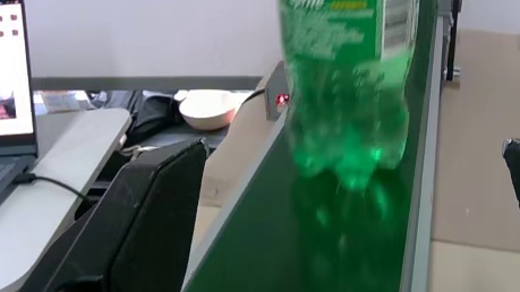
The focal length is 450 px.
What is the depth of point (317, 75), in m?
0.200
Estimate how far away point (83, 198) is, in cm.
55.8
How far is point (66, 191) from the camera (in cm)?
56.2
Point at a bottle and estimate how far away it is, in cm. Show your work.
Location: (349, 41)
Edges: (280, 24), (416, 24)
Size in pixels = 416 − 280 = 136 px
Physical size ≈ 6.1 cm
Distance from the camera = focal length × physical size / size in pixels = 450 × 6.1 / 136 = 20.2 cm
